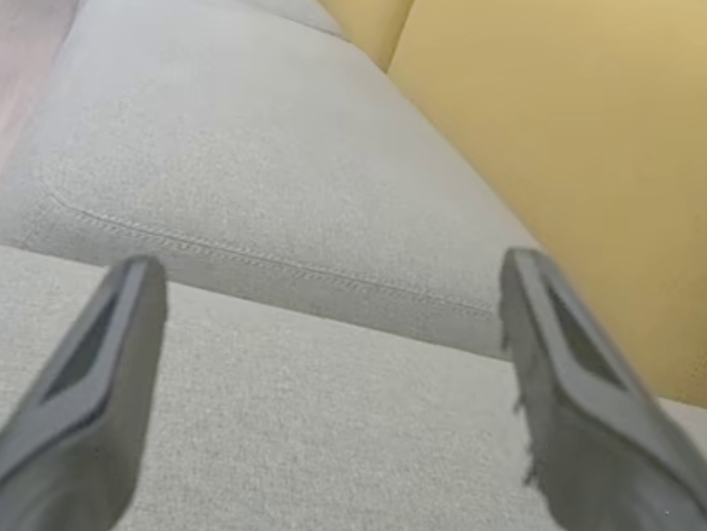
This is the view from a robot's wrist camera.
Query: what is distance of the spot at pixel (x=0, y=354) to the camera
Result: 37.5 cm
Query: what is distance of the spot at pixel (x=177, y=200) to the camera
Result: 67.8 cm
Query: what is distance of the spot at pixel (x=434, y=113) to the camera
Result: 143.5 cm
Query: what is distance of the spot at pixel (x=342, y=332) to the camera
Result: 52.9 cm
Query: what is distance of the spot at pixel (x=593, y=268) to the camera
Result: 91.5 cm
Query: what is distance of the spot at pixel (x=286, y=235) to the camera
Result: 70.1 cm
